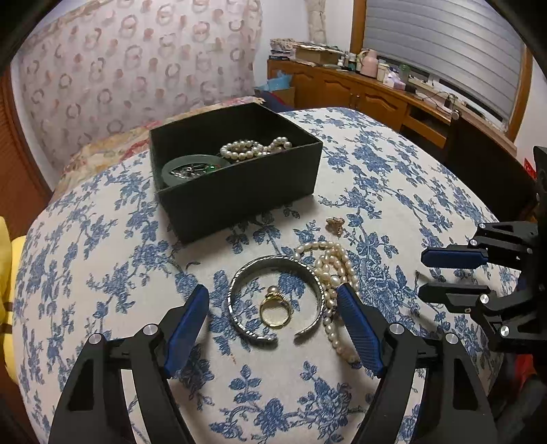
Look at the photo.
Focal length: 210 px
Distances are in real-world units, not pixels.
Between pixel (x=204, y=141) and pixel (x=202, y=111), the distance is 1129 millimeters.
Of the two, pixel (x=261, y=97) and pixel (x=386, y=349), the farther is pixel (x=261, y=97).
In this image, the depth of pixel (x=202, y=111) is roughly 1081 millimeters.
